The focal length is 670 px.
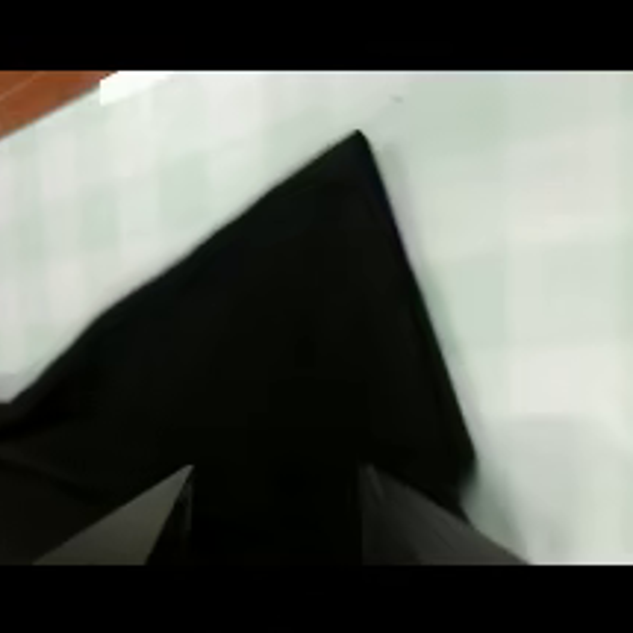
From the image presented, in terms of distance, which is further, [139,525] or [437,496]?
[437,496]

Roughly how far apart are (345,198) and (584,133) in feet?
0.326

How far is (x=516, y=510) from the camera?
26.8 centimetres

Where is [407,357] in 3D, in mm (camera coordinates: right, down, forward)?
(39, 18, 290)

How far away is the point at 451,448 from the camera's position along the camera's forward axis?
0.279 metres

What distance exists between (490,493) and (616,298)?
3.53 inches

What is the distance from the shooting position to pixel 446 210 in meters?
0.285

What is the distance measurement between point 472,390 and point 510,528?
2.23 inches

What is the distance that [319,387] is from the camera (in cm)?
30.2

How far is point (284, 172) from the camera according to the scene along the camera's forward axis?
32.6cm

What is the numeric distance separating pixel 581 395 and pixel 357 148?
140mm

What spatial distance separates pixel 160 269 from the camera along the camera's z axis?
0.371m

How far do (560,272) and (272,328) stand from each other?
0.126 meters

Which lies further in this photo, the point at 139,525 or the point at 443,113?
the point at 443,113

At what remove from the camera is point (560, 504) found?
0.853 feet

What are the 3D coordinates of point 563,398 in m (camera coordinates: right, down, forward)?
(0.093, 0.031, 0.260)

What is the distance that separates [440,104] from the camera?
287 millimetres

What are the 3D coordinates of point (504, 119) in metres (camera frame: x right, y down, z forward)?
(0.073, -0.076, 0.272)

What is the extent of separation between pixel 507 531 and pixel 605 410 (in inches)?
2.44

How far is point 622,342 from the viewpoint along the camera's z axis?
24.8 centimetres
